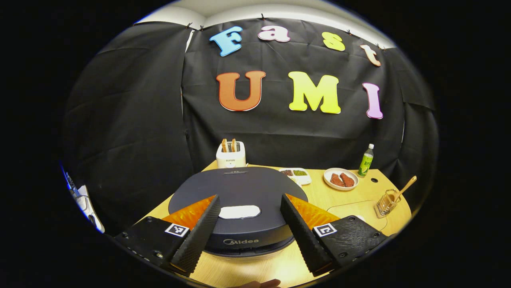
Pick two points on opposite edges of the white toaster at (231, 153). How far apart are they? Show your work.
Actual size ≈ 13.6 cm
Edge pixels: (216, 155), (245, 153)
Size in pixels = sqrt((245 - 216)^2 + (155 - 153)^2) = 29 px
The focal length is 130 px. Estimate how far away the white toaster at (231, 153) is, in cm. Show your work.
Distance from the camera = focal length * actual size / size in pixels = 130 * 13.6 / 29 = 61.0 cm
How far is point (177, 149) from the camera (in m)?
0.84
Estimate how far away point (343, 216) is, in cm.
30.6
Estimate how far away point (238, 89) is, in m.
0.78
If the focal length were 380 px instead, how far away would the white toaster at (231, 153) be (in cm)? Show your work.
Distance from the camera = focal length * actual size / size in pixels = 380 * 13.6 / 29 = 178.2 cm
